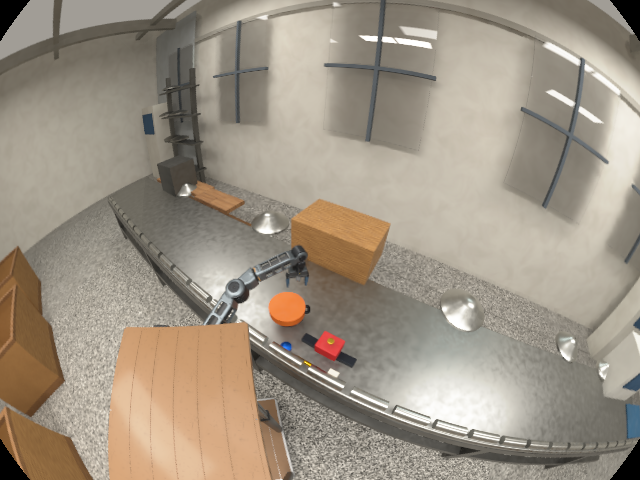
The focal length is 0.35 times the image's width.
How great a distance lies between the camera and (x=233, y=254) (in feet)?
6.288

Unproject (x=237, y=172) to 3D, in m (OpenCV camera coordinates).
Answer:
(-1.856, -1.518, 4.724)

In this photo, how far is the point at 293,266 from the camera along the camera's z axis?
1.167 metres

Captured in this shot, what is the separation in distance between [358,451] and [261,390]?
1.033 meters

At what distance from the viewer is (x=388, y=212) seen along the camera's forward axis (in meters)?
3.398

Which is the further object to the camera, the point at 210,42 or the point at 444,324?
the point at 210,42

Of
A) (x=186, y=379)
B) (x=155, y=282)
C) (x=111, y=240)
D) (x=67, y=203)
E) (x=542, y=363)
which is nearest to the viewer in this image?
(x=186, y=379)

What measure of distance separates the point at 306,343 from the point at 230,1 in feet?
18.718

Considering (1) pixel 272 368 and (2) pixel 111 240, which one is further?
(2) pixel 111 240

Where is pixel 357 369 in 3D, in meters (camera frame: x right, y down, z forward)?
(0.223, 0.771, 1.188)

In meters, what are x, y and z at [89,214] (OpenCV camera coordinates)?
(-6.147, -0.680, 3.783)

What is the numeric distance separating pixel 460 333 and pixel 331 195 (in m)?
2.949

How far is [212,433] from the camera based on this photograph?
45.2cm

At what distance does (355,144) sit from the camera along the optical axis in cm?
310.1

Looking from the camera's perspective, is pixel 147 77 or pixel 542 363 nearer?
pixel 542 363

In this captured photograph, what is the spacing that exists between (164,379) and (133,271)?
10.187 feet

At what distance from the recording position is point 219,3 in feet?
8.198

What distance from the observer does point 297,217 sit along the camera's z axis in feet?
5.933

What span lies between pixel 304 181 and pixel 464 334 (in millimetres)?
3389

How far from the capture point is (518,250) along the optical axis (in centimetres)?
245.8

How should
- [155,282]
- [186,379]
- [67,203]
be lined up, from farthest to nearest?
[67,203] → [155,282] → [186,379]

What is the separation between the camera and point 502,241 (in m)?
2.566

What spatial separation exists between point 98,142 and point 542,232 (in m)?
9.848
